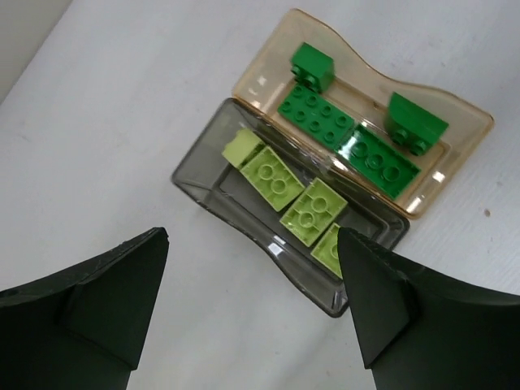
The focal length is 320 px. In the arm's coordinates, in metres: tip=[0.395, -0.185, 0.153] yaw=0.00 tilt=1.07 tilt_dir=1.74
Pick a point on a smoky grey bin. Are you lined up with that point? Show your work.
Smoky grey bin: pixel (210, 188)
Spot straight below the gripper: (299, 240)
Offset right in the picture ≈ -0.083 m
Offset up in the picture ≈ 0.049 m
Picture right, in the arm's axes = (cos(yaw), sin(yaw)) = (cos(0.00), sin(0.00)) = (1.000, 0.000)
Picture up, in the arm's axes = (-sin(yaw), cos(yaw)) = (0.000, 1.000)
Move = offset right × picture right + offset up × picture up = -0.083 × (1.000, 0.000) + 0.049 × (0.000, 1.000) = (-0.083, 0.049) m
Goal = tip + move = (0.395, -0.185) + (-0.083, 0.049) = (0.312, -0.136) m
Length of the move = √((-0.083)² + 0.049²) = 0.096 m
Lined up (within 0.02 m)? 0.096 ≥ 0.02, so no
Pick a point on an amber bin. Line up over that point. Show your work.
Amber bin: pixel (460, 114)
Spot straight below the gripper: (299, 240)
Offset right in the picture ≈ 0.117 m
Offset up in the picture ≈ 0.078 m
Picture right, in the arm's axes = (cos(yaw), sin(yaw)) = (cos(0.00), sin(0.00)) = (1.000, 0.000)
Picture up, in the arm's axes = (-sin(yaw), cos(yaw)) = (0.000, 1.000)
Move = offset right × picture right + offset up × picture up = 0.117 × (1.000, 0.000) + 0.078 × (0.000, 1.000) = (0.117, 0.078) m
Goal = tip + move = (0.395, -0.185) + (0.117, 0.078) = (0.512, -0.107) m
Length of the move = √(0.117² + 0.078²) = 0.141 m
Lined up to begin with (within 0.02 m)? 0.141 ≥ 0.02, so no
